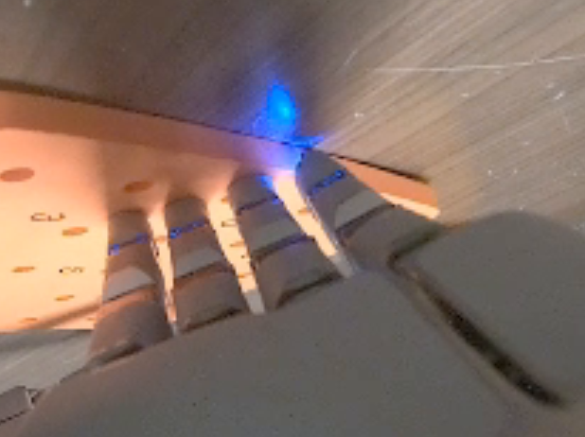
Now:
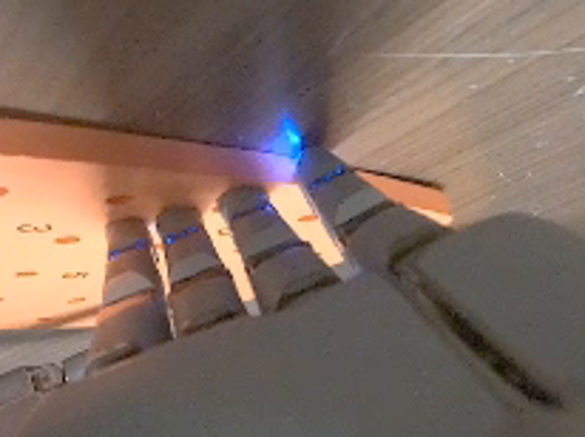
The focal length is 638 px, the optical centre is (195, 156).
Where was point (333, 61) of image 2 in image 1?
[343, 77]
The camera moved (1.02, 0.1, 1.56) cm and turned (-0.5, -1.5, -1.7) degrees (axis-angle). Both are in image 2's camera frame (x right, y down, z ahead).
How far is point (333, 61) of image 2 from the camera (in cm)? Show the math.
Same point in image 1: (343, 77)
Lens distortion: small, but non-square pixels can throw off triangulation
Depth by eye ≈ 13.4 cm
